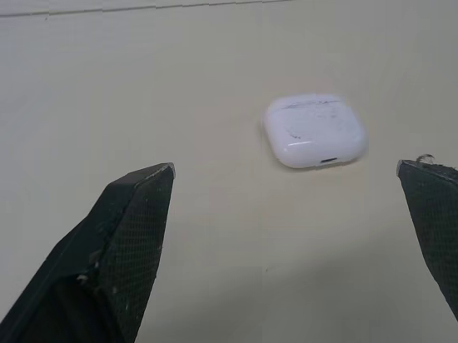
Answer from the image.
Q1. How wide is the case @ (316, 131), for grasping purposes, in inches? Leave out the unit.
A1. 1.9

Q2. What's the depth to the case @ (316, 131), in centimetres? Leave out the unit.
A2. 15.8

